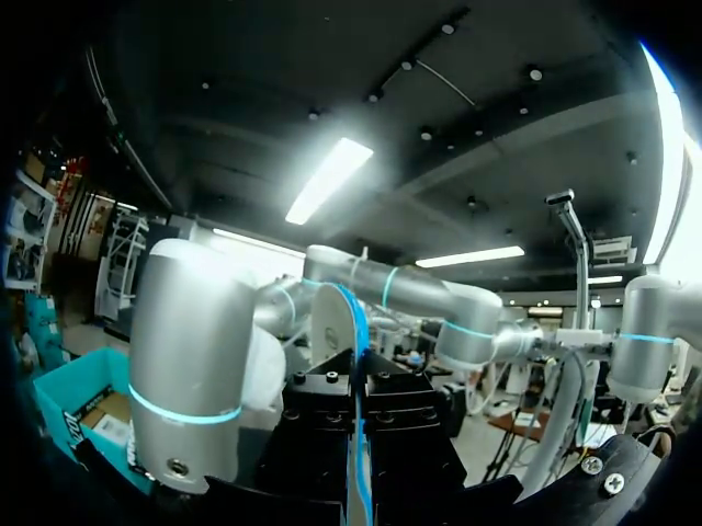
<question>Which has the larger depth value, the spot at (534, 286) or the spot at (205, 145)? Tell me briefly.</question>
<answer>the spot at (534, 286)</answer>
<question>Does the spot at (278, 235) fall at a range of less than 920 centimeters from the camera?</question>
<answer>Yes</answer>
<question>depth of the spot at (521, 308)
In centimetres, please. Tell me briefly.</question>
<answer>Somewhere near 424 centimeters.</answer>
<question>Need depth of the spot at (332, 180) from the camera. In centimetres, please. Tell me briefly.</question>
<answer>Approximately 215 centimeters.</answer>
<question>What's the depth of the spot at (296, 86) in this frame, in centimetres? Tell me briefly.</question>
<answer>Around 152 centimeters.</answer>
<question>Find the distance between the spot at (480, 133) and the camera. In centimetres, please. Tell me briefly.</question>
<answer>153 centimeters, roughly.</answer>
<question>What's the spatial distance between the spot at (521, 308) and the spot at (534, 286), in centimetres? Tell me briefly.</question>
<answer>approx 59 centimeters</answer>
